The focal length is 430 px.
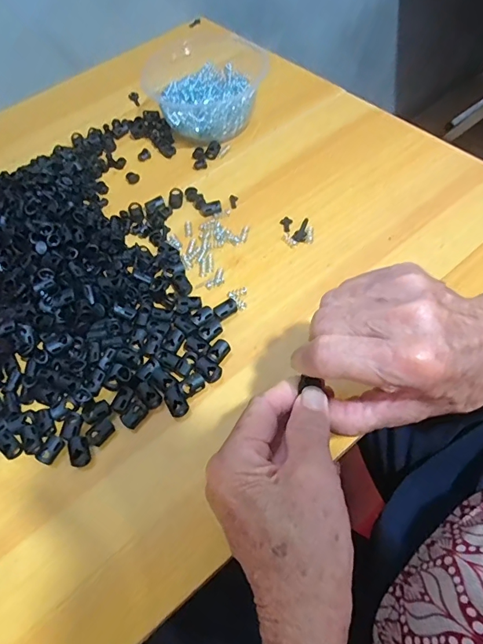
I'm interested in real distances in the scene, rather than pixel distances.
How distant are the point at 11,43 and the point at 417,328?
24.54 inches

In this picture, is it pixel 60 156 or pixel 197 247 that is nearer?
pixel 197 247

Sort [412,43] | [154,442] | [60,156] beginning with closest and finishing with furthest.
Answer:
1. [154,442]
2. [60,156]
3. [412,43]

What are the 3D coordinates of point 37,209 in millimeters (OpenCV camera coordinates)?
(-195, -108, 410)

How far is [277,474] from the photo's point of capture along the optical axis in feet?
0.700

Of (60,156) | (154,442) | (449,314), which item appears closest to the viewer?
(449,314)

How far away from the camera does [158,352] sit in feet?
1.120

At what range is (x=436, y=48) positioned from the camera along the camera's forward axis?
1.309 metres

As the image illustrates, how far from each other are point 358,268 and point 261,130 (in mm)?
217

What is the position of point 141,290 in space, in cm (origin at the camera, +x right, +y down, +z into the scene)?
(-8.7, -2.7, 37.2)

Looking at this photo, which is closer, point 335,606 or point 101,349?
point 335,606

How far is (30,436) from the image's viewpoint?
31.2cm

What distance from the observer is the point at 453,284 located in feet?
1.197

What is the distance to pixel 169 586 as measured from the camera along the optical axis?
26.1 cm

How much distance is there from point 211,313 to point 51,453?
15.8cm

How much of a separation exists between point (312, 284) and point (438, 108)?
49.34 inches

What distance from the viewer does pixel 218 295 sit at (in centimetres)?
37.1

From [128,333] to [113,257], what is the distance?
0.084m

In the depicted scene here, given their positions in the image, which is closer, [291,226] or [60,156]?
[291,226]

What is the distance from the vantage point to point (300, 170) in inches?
17.82

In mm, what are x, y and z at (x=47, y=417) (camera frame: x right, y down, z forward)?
(-144, 71, 317)

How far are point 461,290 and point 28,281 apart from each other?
14.78 inches

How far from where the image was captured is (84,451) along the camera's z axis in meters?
0.303
